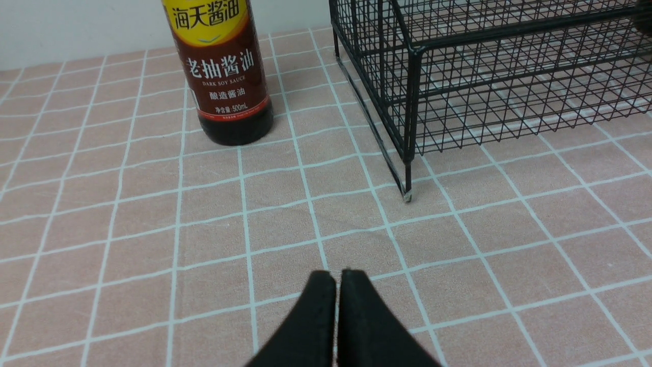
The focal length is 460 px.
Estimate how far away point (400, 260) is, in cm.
29.1
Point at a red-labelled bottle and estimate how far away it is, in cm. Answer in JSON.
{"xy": [211, 24], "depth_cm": 31.4}
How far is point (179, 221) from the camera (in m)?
0.331
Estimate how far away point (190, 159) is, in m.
0.384
